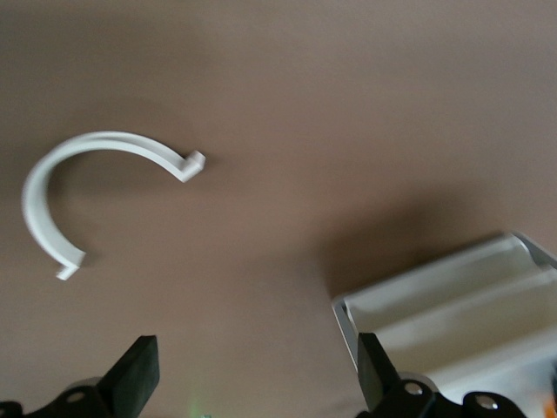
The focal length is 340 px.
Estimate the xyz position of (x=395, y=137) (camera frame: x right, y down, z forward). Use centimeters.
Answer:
(12.2, -8.1, 35.8)

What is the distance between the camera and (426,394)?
100mm

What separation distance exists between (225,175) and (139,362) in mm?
237

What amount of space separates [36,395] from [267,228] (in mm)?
410

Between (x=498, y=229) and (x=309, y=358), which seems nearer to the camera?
(x=498, y=229)

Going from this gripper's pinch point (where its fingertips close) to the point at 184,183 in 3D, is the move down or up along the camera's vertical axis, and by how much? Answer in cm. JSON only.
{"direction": "up", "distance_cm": 9.2}

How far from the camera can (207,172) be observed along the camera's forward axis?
0.34m

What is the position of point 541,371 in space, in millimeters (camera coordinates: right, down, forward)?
(270, 164, 347)

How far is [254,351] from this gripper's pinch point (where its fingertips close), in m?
0.37

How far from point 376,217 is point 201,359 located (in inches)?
12.68

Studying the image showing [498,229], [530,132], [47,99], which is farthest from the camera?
[498,229]

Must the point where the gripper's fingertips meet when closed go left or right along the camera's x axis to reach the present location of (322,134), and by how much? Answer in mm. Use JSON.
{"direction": "right", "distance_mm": 52}

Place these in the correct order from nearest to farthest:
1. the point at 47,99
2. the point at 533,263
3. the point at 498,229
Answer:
the point at 47,99 < the point at 533,263 < the point at 498,229

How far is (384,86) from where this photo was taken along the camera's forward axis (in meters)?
0.33

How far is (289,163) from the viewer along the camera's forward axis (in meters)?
0.35

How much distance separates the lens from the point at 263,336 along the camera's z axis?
1.605 ft

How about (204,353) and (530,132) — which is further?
(204,353)

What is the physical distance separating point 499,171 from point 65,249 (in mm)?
501

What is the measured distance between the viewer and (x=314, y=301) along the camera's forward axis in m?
0.47

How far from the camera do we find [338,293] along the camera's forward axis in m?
0.47

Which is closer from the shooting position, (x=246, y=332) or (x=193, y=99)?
(x=193, y=99)

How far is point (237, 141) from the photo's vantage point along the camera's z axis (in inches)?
12.96

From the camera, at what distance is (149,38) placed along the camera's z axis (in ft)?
0.89

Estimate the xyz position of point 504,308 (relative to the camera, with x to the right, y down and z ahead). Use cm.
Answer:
(27.5, 11.8, 41.1)

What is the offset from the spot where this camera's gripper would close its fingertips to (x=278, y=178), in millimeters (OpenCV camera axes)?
(8, -98, 195)

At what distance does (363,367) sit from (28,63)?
0.32 m
